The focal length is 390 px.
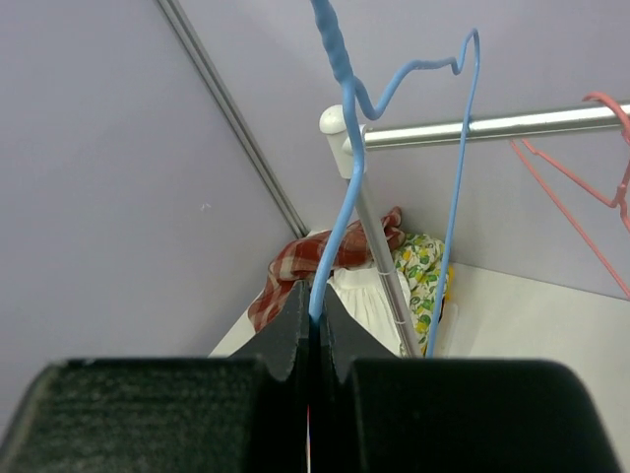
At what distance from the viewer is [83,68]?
0.678 meters

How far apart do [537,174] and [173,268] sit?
0.754 m

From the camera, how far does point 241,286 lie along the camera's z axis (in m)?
1.052

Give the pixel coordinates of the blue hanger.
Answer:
[351,196]

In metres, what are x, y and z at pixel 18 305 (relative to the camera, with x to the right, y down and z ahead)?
(-0.532, 0.115, 0.674)

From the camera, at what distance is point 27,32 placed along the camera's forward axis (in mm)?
614

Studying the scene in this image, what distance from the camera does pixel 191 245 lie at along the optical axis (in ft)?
2.997

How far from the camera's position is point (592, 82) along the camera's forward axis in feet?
1.481

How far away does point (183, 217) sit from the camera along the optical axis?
0.884m

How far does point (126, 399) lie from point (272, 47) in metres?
0.771

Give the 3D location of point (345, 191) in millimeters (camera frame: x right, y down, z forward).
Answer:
(61, -115, 909)

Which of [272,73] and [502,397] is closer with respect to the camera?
[502,397]

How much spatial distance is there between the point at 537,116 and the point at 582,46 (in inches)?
10.86

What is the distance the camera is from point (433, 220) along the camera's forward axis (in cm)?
80.3

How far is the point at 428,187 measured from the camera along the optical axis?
2.423 feet

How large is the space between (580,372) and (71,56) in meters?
1.006

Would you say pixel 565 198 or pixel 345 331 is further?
pixel 565 198

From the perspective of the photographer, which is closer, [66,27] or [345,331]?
[345,331]
